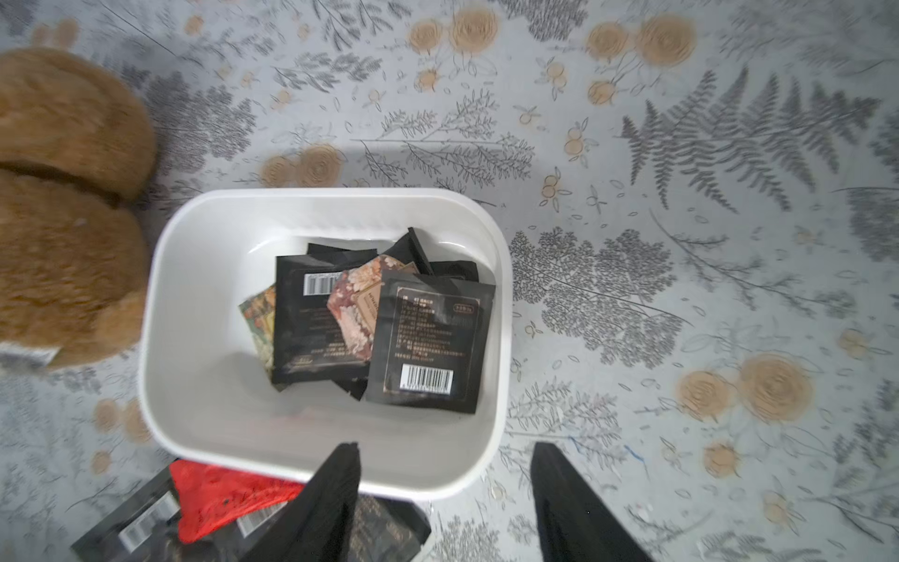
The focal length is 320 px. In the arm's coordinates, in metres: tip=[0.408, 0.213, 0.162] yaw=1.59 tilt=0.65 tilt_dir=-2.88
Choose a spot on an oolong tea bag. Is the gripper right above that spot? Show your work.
Oolong tea bag: pixel (426, 366)
Going straight down, the gripper lands at: (479, 394)
Error right in the image ≈ -0.037 m
Error up in the image ≈ 0.017 m
Image right, in the arm's axes = (cos(yaw), sin(yaw)) = (cos(1.59), sin(1.59)) = (-0.019, 1.000)
Image up, in the arm's axes = (-sin(yaw), cos(yaw)) = (-1.000, -0.019)
Move = error right · image right + error up · image up = -0.037 · (-0.019, 1.000) + 0.017 · (-1.000, -0.019) = (-0.016, -0.037) m
Goal = tip + move = (0.408, 0.213) + (-0.016, -0.037) = (0.392, 0.176) m
Length of the move = √((-0.016)² + (-0.037)²) = 0.040 m
Lined up (within 0.02 m)? 0.040 ≥ 0.02, so no
